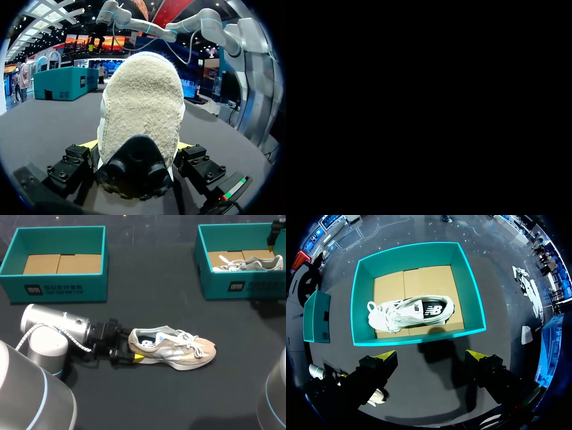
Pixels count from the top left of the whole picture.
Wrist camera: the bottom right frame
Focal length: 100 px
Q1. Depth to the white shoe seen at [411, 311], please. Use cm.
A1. roughly 25.1 cm

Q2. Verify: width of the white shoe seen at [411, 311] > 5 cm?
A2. yes

